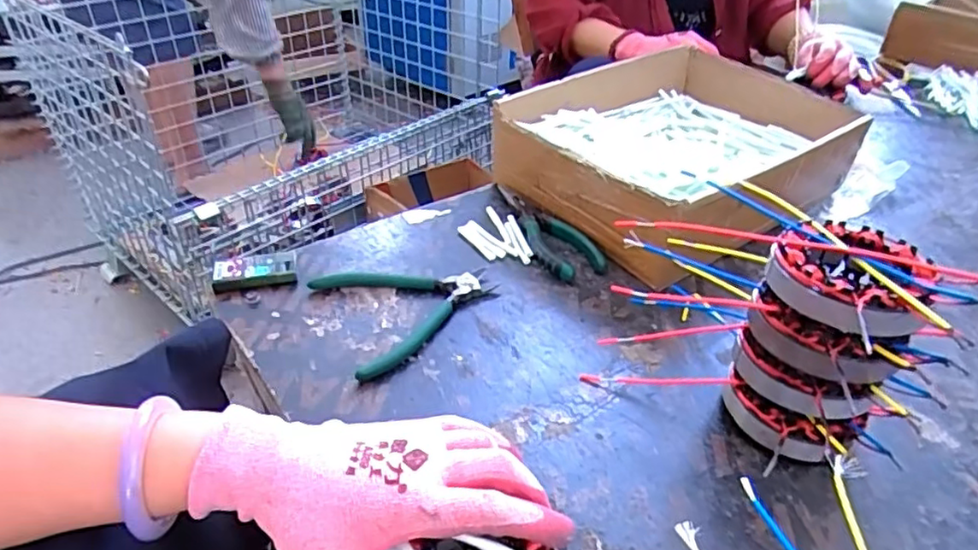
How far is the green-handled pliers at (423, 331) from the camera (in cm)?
50.7
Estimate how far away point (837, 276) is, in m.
0.34
